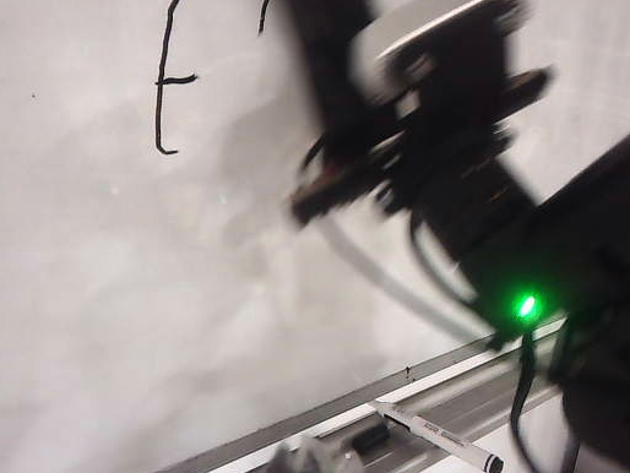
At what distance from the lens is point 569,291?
9.83 inches

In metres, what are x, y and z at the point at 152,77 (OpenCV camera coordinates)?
(-0.088, -0.086, 0.311)

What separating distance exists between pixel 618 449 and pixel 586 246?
101mm

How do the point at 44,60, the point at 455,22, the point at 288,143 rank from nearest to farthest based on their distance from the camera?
the point at 455,22 < the point at 44,60 < the point at 288,143

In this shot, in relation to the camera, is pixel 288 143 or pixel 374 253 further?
pixel 374 253

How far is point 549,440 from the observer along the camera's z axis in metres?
1.43

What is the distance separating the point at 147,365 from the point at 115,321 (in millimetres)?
41

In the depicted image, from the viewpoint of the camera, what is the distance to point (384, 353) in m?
0.50

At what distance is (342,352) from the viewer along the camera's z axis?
46.9 centimetres

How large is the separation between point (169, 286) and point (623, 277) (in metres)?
0.26

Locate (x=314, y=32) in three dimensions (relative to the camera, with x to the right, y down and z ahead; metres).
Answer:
(0.000, -0.117, 0.322)

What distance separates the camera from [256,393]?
43.1 centimetres

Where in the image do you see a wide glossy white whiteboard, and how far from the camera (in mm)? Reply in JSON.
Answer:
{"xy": [90, 316], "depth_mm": 338}

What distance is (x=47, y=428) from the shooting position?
34.7 centimetres

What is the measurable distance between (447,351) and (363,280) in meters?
0.16

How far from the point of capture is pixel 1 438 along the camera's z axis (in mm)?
334

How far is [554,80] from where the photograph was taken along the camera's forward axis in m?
0.49

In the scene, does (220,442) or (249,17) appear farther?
(220,442)
